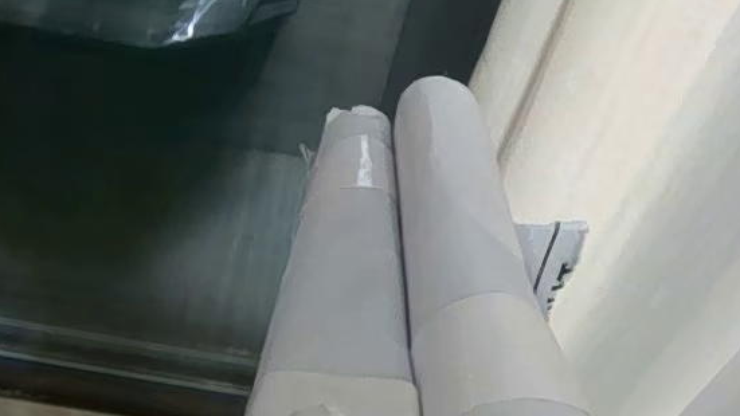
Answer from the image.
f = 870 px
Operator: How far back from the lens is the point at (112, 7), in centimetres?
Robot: 66.6
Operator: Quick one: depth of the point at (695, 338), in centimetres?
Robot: 68.1
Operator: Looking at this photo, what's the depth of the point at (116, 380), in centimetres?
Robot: 100.4
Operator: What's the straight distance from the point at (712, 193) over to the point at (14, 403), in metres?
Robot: 0.803
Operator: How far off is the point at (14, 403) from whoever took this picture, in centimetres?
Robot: 100.4
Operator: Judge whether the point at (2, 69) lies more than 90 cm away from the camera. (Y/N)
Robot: N
